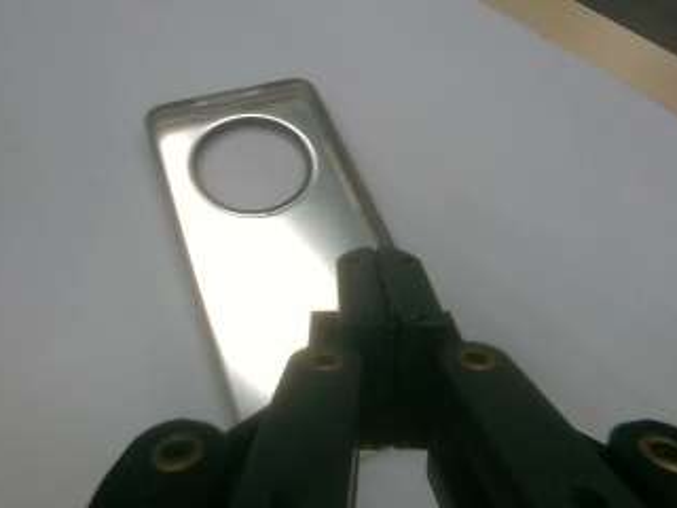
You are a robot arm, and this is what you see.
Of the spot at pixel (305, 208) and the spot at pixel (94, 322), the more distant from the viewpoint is the spot at pixel (305, 208).
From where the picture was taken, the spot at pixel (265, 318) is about 174 mm away.
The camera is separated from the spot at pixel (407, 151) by 222 mm.
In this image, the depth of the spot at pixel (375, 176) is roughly 213 mm.
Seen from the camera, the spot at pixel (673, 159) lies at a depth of 239 mm.
